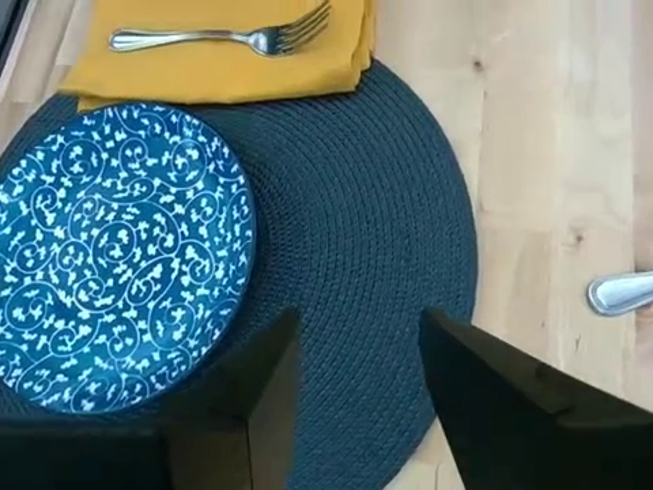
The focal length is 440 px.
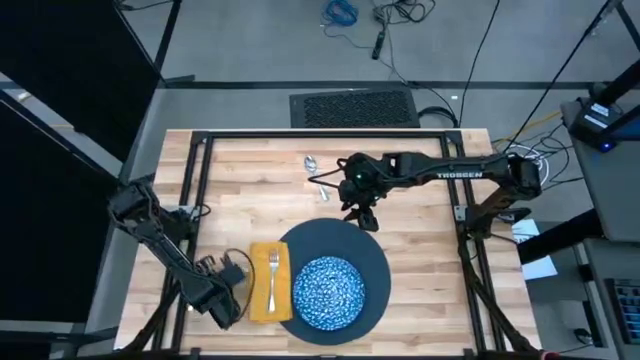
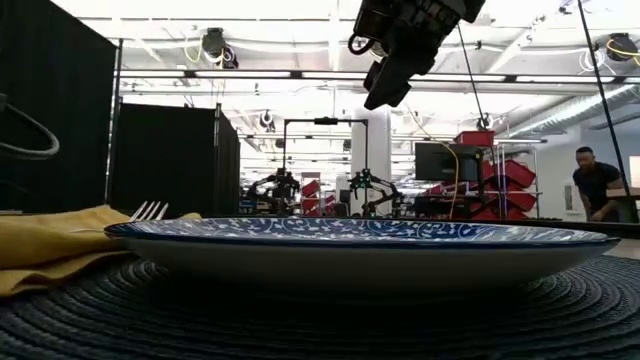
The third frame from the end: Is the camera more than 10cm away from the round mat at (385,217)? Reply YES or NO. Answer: YES.
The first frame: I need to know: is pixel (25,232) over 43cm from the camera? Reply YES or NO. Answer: NO.
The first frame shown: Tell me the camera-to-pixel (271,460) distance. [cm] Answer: 6.9cm.
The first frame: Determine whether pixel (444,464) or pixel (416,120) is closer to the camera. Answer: Pixel (444,464).
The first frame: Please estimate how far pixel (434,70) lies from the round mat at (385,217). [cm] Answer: 11.3cm.
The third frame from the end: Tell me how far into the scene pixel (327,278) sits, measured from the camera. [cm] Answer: 27.5cm.
